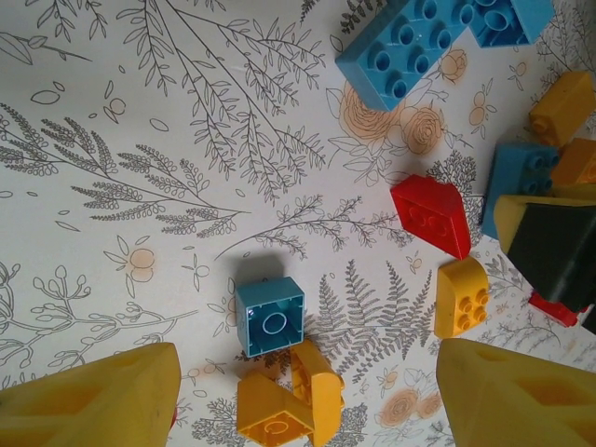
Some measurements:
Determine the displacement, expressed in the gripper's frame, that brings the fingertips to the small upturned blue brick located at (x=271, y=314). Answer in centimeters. left 1.7 centimeters, down 5.0 centimeters, forward 7.6 centimeters
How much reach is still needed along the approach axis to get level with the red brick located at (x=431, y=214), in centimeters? 11.1 centimeters
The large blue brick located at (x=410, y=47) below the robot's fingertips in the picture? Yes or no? no
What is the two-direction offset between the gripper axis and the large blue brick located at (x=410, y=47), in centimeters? right 4.8 centimeters, up 7.2 centimeters
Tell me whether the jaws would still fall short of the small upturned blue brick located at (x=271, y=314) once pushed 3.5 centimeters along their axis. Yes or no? yes
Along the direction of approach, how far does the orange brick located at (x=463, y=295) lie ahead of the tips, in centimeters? 13.9 centimeters
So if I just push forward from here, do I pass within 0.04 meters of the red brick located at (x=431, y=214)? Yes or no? no
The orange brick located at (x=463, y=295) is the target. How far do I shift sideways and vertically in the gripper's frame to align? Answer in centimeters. right 11.3 centimeters, down 8.5 centimeters
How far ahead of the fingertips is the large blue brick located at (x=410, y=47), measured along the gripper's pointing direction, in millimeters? 116 millimeters
